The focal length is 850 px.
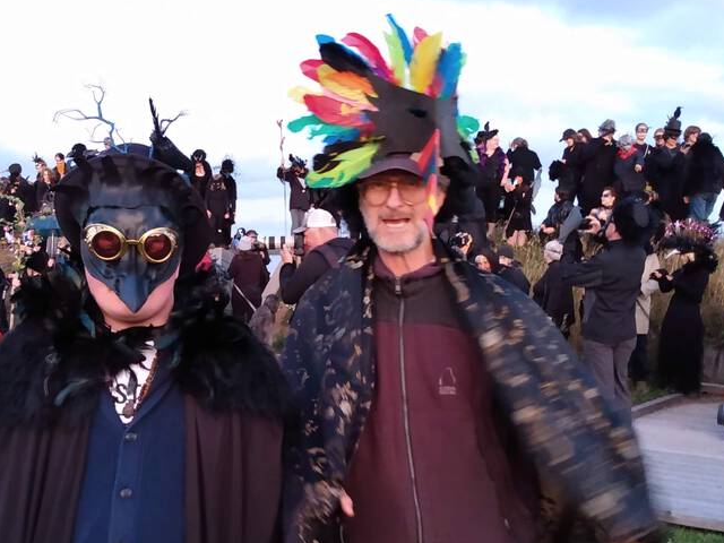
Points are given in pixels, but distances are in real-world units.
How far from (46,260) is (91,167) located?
0.33 metres

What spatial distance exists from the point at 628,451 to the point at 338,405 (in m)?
0.78

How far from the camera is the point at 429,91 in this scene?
2547 mm

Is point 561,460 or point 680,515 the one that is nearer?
point 561,460

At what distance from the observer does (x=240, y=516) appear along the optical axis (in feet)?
7.00

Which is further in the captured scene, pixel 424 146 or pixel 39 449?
pixel 424 146

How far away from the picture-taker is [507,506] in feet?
7.64

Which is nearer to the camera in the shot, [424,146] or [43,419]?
[43,419]

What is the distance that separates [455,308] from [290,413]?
0.55 metres

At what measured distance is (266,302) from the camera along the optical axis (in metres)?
10.9

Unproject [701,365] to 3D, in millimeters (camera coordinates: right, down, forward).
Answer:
(4208, 1190, 10901)

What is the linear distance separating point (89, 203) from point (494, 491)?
136cm

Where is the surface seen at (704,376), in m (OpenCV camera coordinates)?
(4.48, 1.39, 11.52)

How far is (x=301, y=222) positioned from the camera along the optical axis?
50.6 feet

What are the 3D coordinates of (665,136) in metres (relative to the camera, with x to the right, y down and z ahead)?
(4.79, -2.12, 14.15)

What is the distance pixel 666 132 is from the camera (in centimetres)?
1418

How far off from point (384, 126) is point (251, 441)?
951 mm

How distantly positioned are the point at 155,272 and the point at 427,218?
2.57 ft

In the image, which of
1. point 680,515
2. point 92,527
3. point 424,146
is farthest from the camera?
point 680,515

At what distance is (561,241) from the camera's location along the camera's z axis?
12966 millimetres

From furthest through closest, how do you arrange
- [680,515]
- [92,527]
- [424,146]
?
1. [680,515]
2. [424,146]
3. [92,527]

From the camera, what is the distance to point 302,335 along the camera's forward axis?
100 inches

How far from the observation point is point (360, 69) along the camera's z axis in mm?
2514
